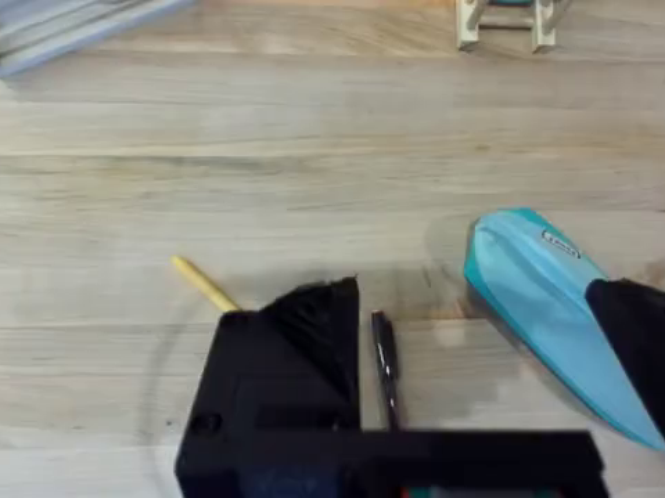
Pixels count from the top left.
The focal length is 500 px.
Operator: How far does the spot at pixel (212, 78) sit from the spot at pixel (517, 289)? In millimetres, please.
Robot: 304
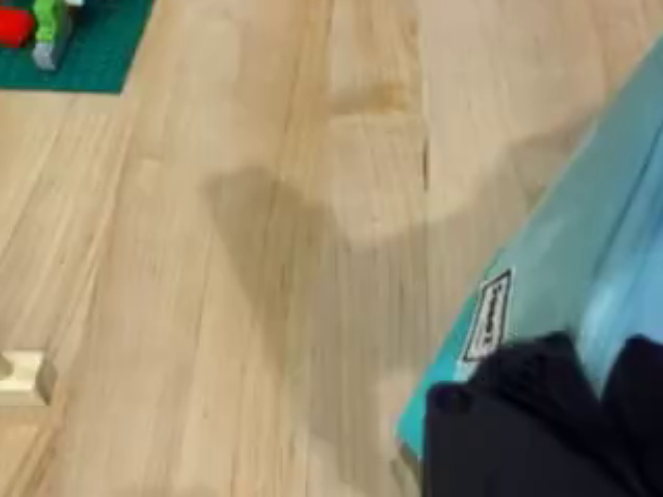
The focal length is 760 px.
Operator: How far does the spot at pixel (84, 1) sit from the spot at pixel (125, 342)? In millimetres, please.
Robot: 211
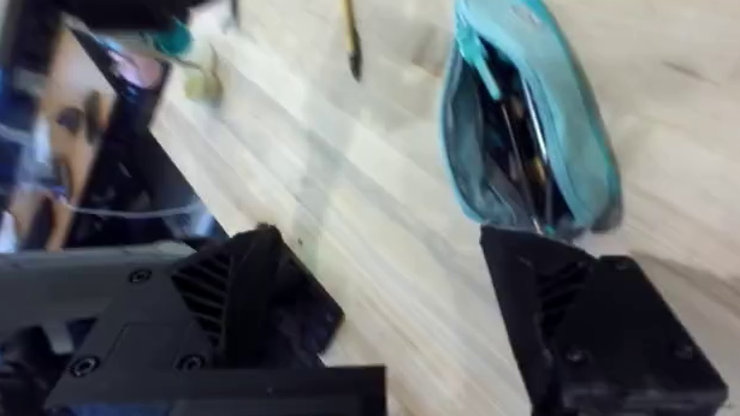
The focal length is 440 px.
Operator: How far does the spot at pixel (370, 334) sit from the spot at pixel (561, 184)? In millimetres, please.
Robot: 290
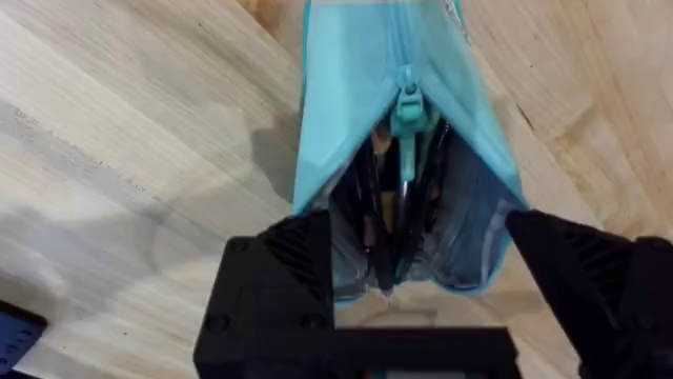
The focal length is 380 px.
Operator: How far does the spot at pixel (514, 294) sit from the spot at pixel (195, 94)? In millimetres, please.
Robot: 348
